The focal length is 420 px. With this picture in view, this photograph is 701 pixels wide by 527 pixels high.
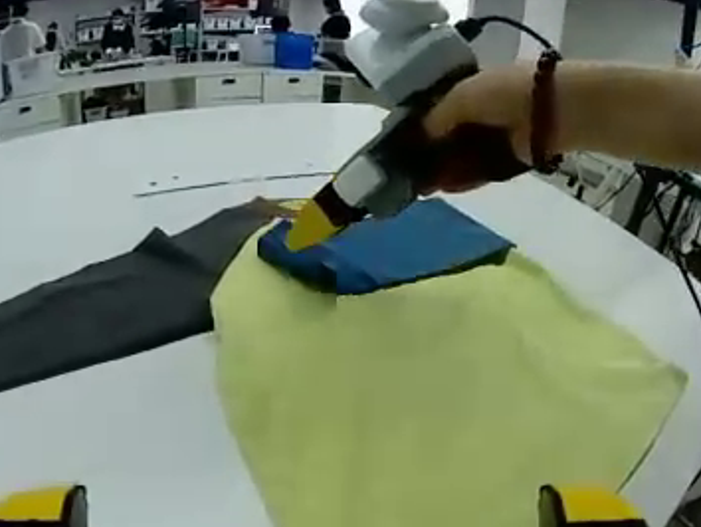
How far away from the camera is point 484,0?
380.4cm

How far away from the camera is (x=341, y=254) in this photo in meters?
0.38

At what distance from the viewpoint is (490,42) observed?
3.92 metres

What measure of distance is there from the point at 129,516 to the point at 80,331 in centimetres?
15.1

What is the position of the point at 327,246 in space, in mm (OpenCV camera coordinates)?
(-21, -16, 390)

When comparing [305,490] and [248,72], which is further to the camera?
[248,72]

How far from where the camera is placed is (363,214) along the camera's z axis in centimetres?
28.3

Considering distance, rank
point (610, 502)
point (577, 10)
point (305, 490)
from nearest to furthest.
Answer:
point (610, 502) → point (305, 490) → point (577, 10)

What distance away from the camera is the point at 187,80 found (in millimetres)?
2162

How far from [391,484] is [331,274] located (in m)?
0.18

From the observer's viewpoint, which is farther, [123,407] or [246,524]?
[123,407]

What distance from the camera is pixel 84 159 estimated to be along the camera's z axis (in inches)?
23.93

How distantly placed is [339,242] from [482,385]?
0.19 metres

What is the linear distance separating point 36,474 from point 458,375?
0.884ft

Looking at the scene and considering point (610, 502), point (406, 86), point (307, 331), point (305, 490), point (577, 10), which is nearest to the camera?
point (610, 502)

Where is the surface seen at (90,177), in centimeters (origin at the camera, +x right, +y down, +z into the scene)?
(-38.2, -14.1, 52.9)

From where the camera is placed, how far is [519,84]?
0.675ft

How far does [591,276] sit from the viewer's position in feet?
1.47

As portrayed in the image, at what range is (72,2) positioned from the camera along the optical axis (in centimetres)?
423.9

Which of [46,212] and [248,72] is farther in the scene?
[248,72]

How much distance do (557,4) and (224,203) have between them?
15.800 ft

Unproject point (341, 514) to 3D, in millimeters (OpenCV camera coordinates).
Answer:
(-2, 119, 175)

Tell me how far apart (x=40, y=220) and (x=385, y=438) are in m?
0.45
